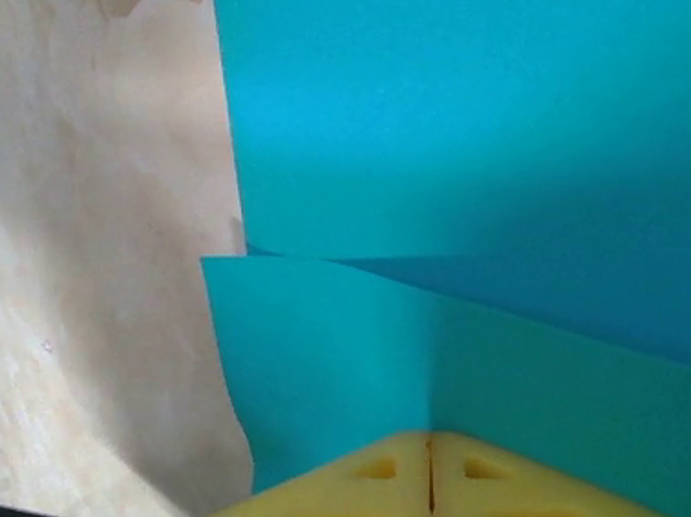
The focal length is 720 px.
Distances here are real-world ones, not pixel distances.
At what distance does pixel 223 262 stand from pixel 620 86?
7.9cm

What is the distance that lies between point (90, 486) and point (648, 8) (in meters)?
0.202

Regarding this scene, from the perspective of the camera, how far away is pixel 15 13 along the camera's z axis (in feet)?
0.574

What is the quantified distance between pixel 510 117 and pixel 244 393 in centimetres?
7.6

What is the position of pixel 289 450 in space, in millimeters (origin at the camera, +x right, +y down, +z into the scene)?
(-9, 31, 122)

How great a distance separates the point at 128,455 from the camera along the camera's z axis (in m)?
0.185

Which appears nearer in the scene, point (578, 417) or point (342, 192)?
point (578, 417)

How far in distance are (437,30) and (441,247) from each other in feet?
0.084

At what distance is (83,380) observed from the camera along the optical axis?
0.198 metres

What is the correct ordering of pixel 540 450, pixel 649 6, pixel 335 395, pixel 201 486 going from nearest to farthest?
pixel 649 6
pixel 540 450
pixel 335 395
pixel 201 486

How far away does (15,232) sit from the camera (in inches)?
8.41

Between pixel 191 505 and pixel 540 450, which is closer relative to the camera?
pixel 540 450

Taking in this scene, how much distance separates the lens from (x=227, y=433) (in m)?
0.142

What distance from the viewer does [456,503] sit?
73 millimetres

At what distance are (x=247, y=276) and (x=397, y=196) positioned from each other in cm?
4.0

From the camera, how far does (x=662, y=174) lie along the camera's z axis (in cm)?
6.3

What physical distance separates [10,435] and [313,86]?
0.740ft

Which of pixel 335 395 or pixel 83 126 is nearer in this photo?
pixel 335 395

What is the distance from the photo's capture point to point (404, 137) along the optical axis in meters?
0.086

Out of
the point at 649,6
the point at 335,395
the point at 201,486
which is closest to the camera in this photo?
the point at 649,6

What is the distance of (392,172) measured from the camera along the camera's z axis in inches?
3.52

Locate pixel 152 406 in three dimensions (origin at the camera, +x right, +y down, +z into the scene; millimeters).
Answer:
(-42, 32, 167)

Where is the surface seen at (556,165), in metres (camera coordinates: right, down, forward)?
(0.021, -0.009, 0.071)
